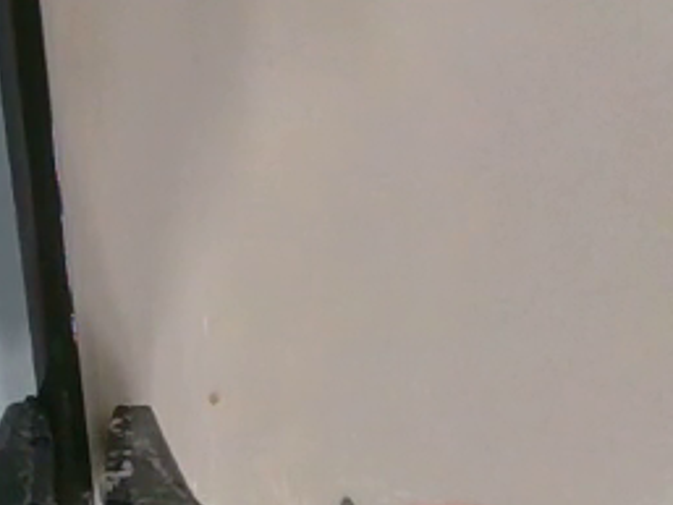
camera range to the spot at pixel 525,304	16.8 centimeters
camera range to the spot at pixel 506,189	16.1 centimeters
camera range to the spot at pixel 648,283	17.1 centimeters
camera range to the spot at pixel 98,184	14.6 centimeters
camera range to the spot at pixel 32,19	13.6 centimeters
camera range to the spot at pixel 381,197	15.6 centimeters
